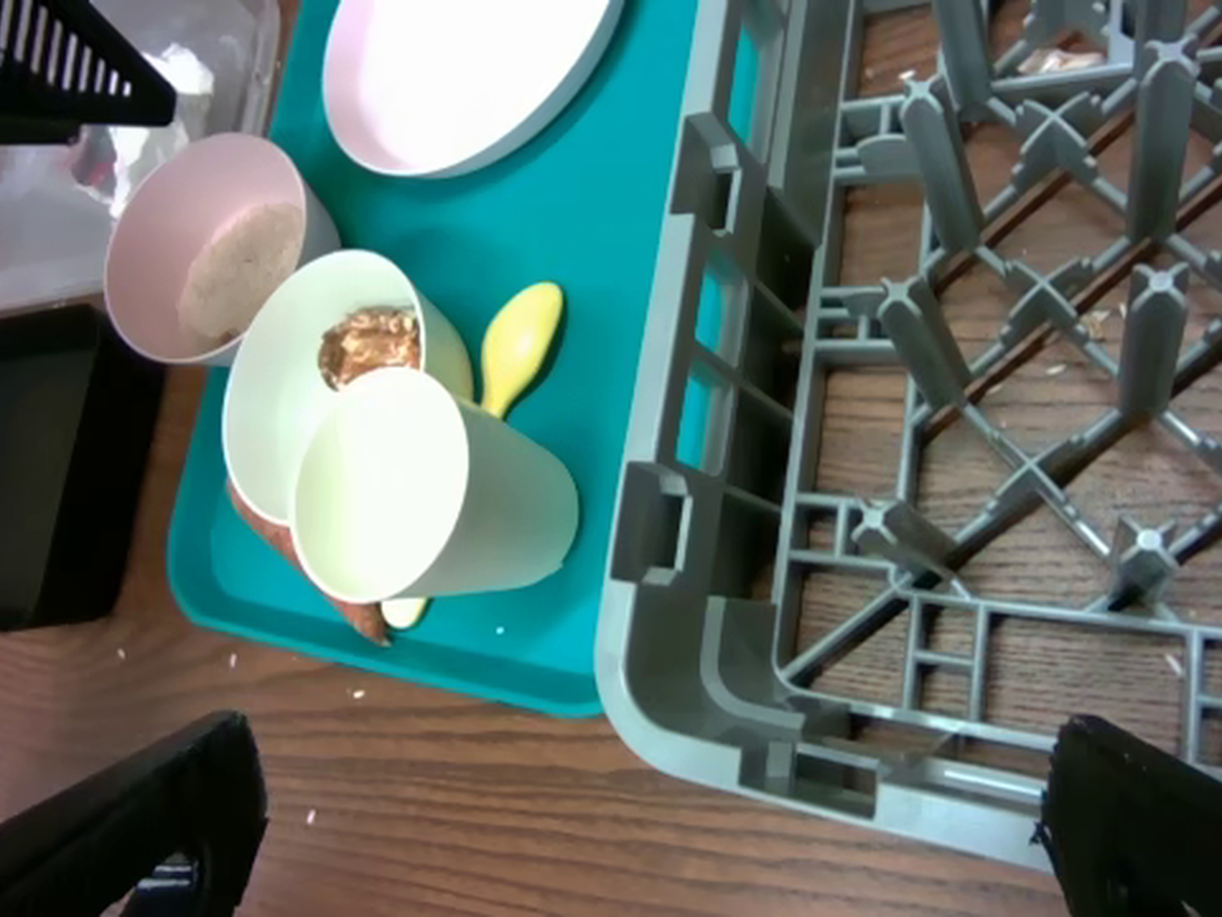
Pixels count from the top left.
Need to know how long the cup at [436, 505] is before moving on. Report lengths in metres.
My estimate is 0.099 m.

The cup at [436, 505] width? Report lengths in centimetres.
Around 6.8 cm across.

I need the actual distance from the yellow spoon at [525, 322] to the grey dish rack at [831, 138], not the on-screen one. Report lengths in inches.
My estimate is 5.5 in.

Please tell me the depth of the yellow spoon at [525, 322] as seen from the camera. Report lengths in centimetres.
I'd estimate 34.6 cm.

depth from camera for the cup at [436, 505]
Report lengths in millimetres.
Estimated at 255 mm.

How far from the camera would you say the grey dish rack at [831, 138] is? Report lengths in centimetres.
Around 29.2 cm.

